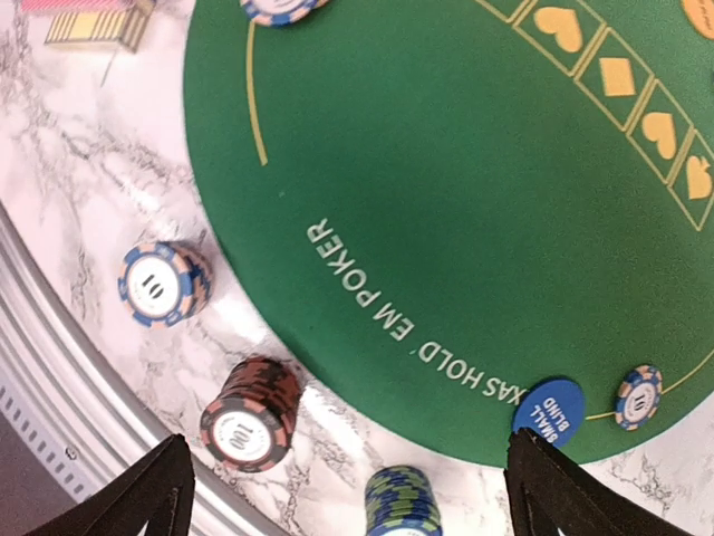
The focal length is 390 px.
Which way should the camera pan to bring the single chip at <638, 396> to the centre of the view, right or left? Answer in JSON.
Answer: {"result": "right"}
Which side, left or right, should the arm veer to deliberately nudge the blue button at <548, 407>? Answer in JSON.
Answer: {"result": "right"}
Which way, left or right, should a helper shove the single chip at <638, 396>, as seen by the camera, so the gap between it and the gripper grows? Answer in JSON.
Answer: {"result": "right"}
